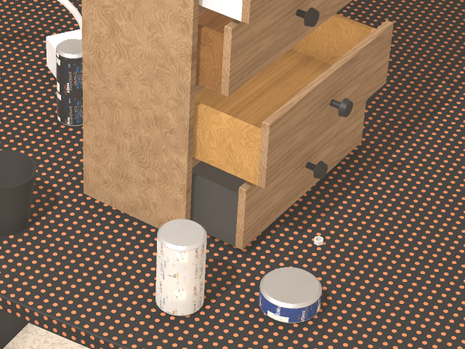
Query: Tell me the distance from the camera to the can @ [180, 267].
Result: 2.10 metres
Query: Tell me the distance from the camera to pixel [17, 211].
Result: 2.25 metres
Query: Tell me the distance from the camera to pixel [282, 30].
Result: 2.19 metres
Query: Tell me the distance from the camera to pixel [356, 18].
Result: 2.81 metres
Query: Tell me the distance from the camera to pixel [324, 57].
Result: 2.43 metres
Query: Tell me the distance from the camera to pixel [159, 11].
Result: 2.09 metres
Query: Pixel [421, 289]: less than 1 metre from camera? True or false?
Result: false
